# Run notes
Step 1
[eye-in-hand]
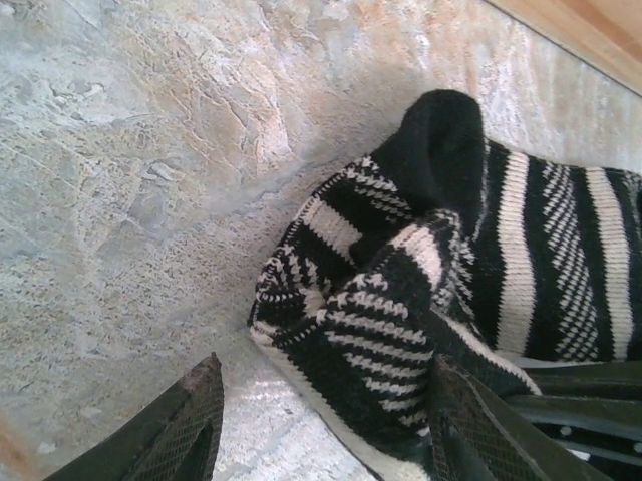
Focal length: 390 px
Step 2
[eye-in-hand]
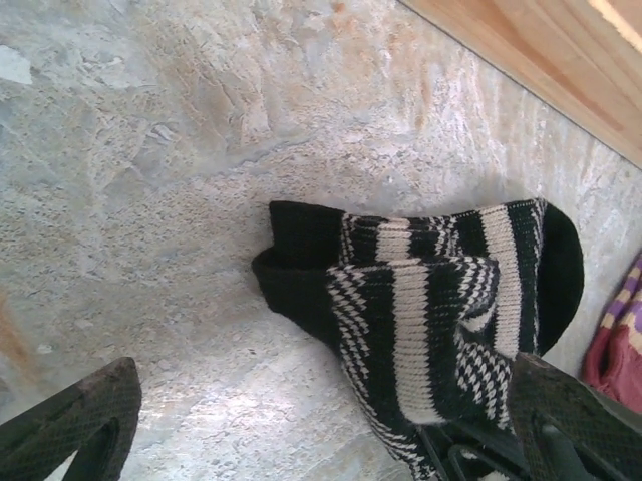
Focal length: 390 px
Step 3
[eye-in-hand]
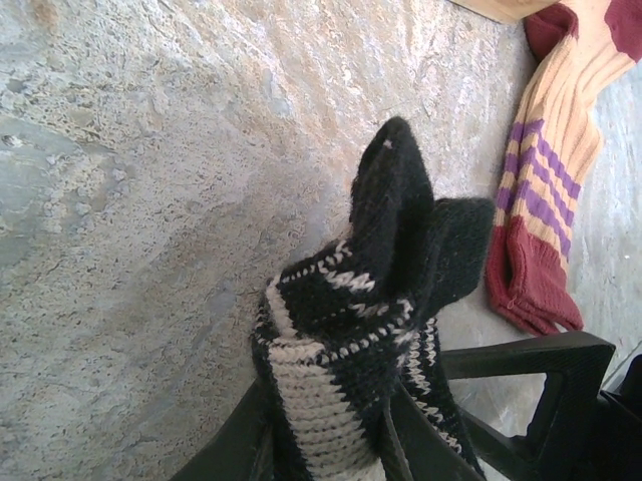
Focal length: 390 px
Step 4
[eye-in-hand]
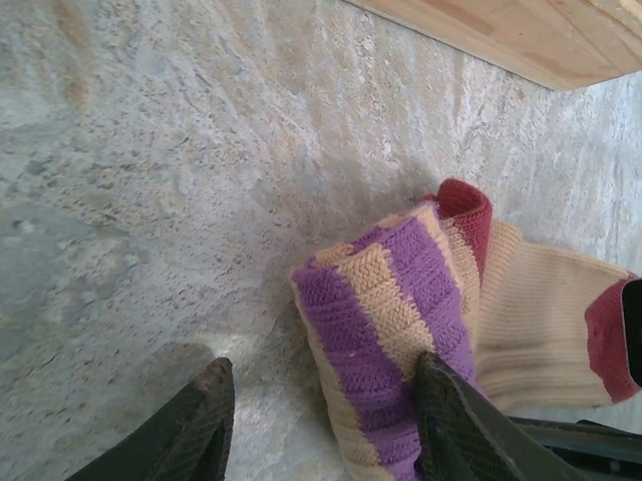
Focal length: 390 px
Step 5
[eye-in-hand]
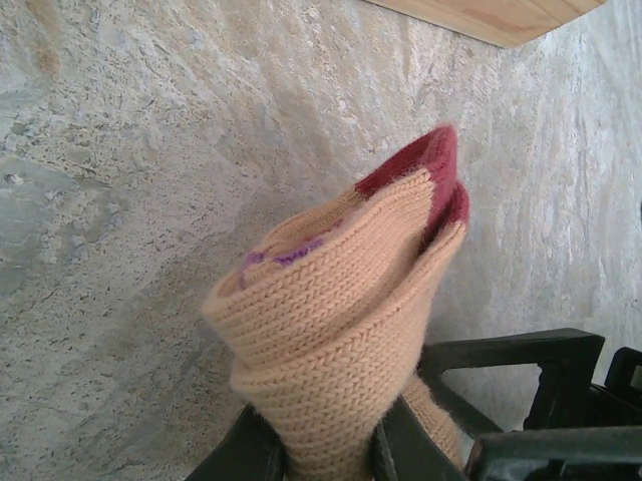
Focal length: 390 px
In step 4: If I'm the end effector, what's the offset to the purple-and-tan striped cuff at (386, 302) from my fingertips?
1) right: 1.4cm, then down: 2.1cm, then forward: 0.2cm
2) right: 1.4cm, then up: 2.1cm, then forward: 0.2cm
2
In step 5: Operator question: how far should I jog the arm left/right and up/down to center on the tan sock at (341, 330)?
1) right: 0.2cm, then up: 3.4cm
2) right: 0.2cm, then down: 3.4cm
1
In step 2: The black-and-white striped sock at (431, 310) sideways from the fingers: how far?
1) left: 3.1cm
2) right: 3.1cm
2
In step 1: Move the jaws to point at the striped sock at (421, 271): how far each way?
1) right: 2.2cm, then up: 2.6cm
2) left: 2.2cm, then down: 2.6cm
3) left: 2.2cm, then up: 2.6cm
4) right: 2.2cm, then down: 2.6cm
1
